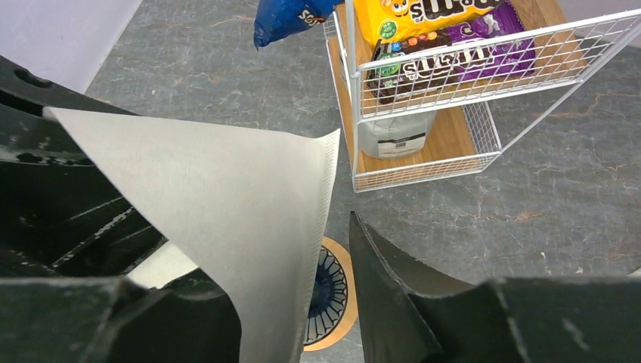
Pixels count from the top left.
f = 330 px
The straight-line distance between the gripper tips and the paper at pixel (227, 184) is 6.4 cm.
